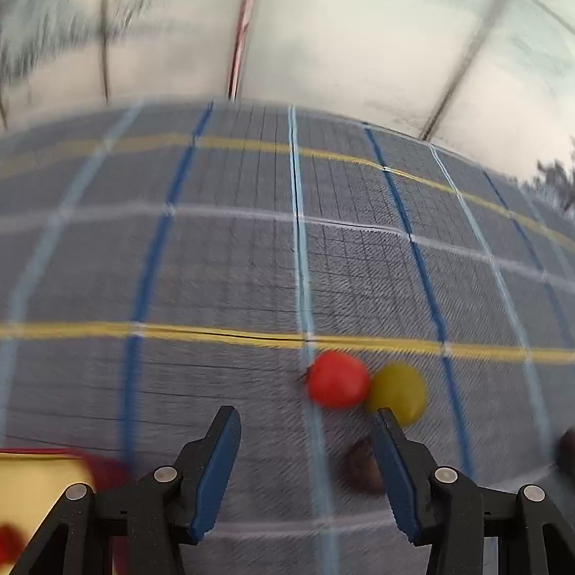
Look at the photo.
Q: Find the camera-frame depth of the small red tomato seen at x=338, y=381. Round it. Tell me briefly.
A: Looks like 6 in.
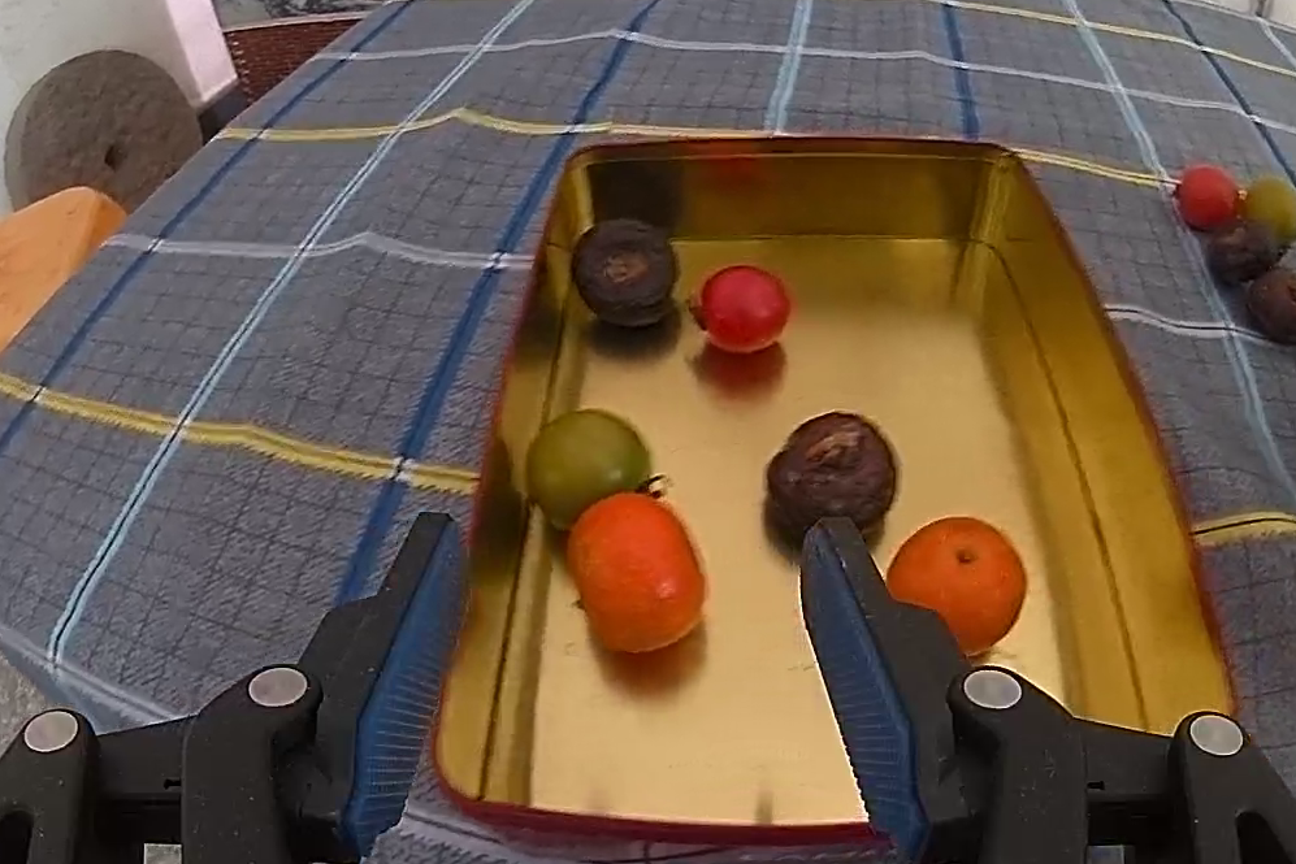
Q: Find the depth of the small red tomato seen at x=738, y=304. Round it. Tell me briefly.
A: Looks like 10 in.
